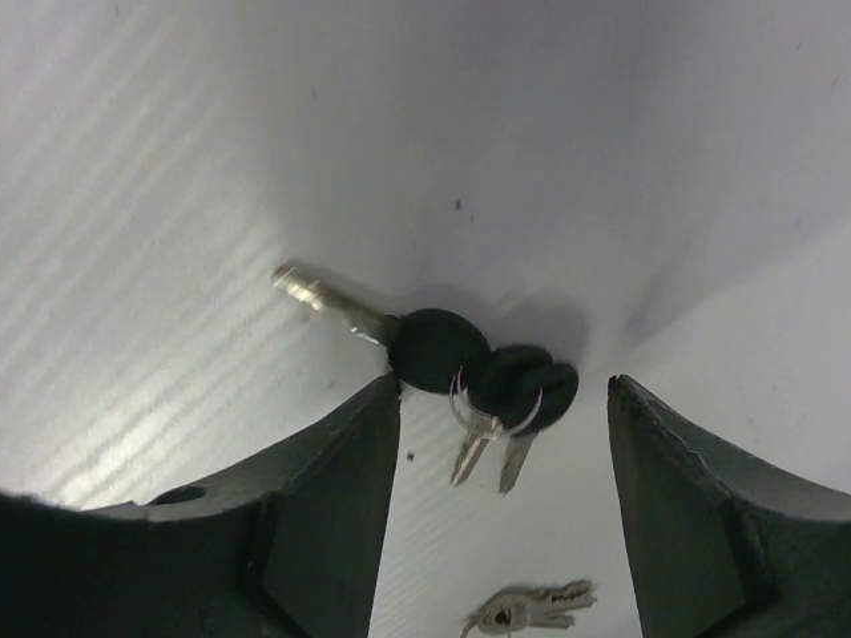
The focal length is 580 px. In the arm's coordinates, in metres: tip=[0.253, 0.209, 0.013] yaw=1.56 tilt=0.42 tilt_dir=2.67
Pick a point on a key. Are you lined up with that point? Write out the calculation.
Key: pixel (431, 339)
Going straight down, the gripper lands at: (502, 385)
Error right in the image ≈ -0.017 m
Error up in the image ≈ 0.013 m
Image right, in the arm's axes = (cos(yaw), sin(yaw)) = (cos(1.56), sin(1.56)) = (0.011, 1.000)
Image up, in the arm's axes = (-sin(yaw), cos(yaw)) = (-1.000, 0.011)
Move = error right * image right + error up * image up = -0.017 * (0.011, 1.000) + 0.013 * (-1.000, 0.011) = (-0.013, -0.017) m
Goal = tip + move = (0.253, 0.209) + (-0.013, -0.017) = (0.240, 0.192) m
Distance to move = sqrt((-0.013)^2 + (-0.017)^2) = 0.021 m
Lined up (within 0.02 m)? 0.021 >= 0.02, so no
